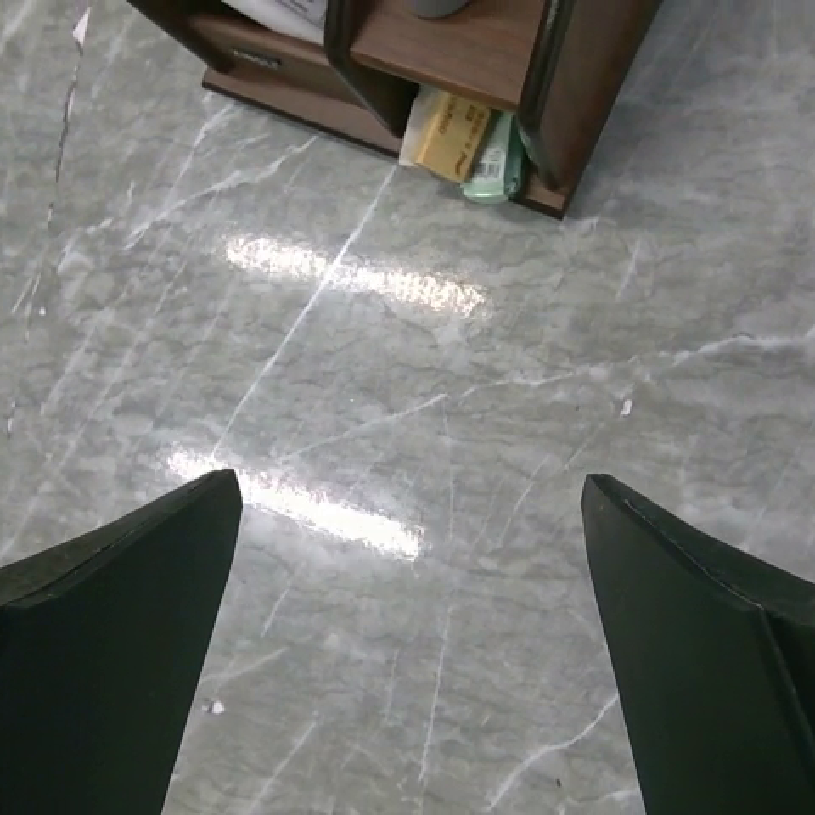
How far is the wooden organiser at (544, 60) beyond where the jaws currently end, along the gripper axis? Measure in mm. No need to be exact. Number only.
133

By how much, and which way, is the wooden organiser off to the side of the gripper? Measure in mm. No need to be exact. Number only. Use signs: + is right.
40

